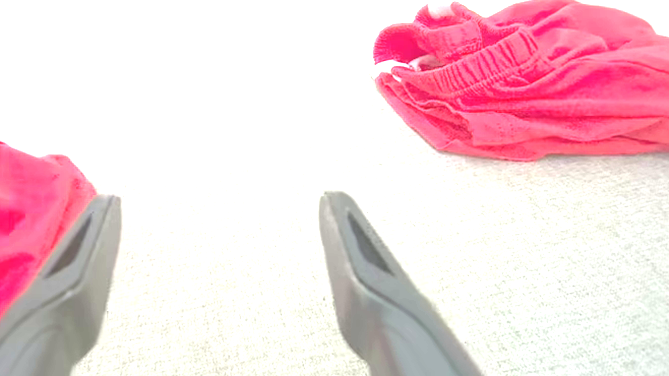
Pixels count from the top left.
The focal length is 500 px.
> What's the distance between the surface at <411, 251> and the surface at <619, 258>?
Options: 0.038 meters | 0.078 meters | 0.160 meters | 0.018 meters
0.078 meters
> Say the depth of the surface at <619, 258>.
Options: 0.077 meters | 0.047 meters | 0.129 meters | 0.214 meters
0.214 meters
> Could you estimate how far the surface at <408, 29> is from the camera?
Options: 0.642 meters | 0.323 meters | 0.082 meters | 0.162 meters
0.323 meters
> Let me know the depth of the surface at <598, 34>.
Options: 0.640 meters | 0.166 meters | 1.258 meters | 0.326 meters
0.326 meters
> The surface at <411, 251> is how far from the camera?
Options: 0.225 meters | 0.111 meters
0.225 meters
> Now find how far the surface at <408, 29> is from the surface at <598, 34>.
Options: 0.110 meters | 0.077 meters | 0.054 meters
0.110 meters
